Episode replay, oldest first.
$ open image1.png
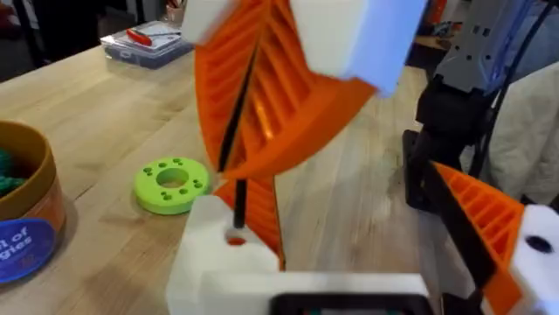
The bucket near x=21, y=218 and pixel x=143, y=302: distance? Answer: ~11.9 centimetres.
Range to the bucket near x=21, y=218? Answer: ~24.7 centimetres.
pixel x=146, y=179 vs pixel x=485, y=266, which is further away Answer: Pixel x=146, y=179.
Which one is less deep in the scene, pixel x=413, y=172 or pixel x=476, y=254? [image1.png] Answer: Pixel x=476, y=254.
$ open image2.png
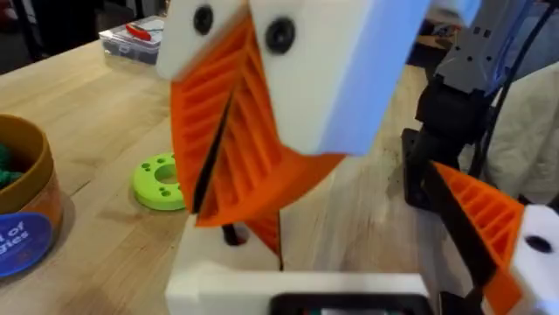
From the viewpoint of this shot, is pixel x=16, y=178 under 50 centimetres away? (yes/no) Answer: Yes.
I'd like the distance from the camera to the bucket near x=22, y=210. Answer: ~24.7 centimetres.
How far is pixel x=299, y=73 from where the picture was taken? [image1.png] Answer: ~11.9 centimetres.
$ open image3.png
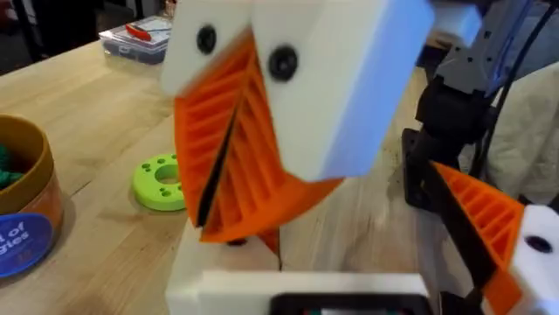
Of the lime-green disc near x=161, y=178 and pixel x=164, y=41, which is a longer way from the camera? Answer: Pixel x=164, y=41.
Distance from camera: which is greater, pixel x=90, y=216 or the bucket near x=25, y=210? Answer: Pixel x=90, y=216.
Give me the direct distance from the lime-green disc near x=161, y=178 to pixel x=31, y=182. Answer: ~15.5 centimetres.
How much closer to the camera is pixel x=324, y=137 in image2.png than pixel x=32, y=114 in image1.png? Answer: 39.8 centimetres.
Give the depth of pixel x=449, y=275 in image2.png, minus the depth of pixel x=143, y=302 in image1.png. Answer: 5.9 centimetres.
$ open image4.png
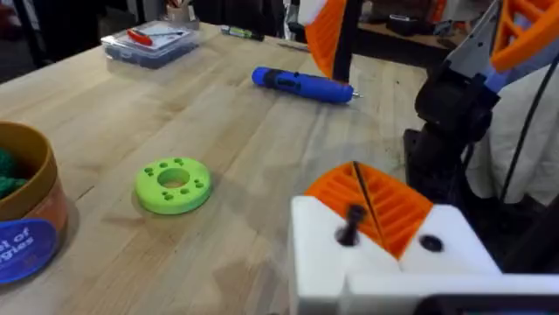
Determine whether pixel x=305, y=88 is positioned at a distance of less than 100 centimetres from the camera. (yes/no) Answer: Yes.
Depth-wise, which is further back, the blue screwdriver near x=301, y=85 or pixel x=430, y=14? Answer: Pixel x=430, y=14.
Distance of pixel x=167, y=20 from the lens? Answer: ~87.8 centimetres.
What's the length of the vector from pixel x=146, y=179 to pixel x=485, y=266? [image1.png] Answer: ~33.8 centimetres.
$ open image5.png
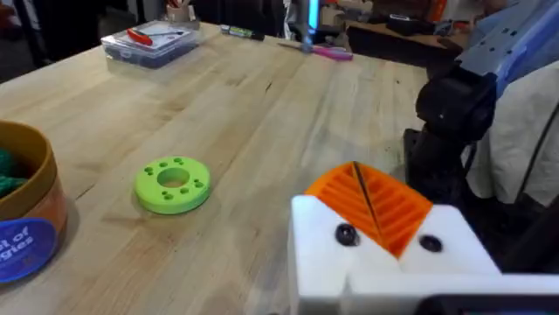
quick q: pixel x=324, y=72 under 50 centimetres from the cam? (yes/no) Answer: No.
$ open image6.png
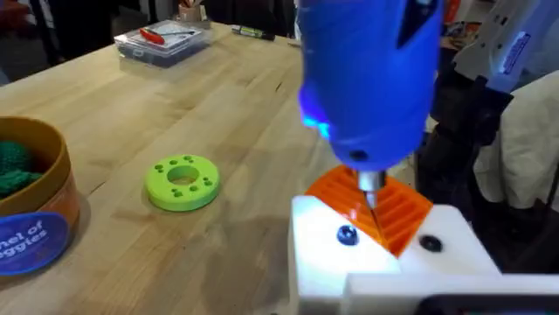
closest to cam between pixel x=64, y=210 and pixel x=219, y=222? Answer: Pixel x=64, y=210.
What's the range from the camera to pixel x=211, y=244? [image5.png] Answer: ~33.7 centimetres.
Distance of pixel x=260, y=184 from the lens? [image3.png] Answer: ~12.0 centimetres.
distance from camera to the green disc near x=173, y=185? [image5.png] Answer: ~39.7 centimetres.
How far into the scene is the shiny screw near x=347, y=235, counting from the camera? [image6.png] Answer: ~12.6 centimetres.
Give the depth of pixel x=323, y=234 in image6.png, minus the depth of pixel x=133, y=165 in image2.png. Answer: -28.6 centimetres.
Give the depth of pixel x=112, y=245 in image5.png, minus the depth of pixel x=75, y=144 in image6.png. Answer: -12.2 centimetres.
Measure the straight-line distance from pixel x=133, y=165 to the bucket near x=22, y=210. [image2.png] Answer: ~16.9 centimetres.
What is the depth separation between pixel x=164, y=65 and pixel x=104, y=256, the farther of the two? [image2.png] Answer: ~15.9 centimetres.
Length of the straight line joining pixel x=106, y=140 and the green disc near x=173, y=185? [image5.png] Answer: ~14.3 centimetres.
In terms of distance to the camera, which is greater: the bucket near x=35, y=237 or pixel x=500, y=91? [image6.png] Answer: Pixel x=500, y=91.
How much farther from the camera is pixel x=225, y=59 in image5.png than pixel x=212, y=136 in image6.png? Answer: 26.8 centimetres.
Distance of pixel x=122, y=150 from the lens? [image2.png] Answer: ~43.4 centimetres.
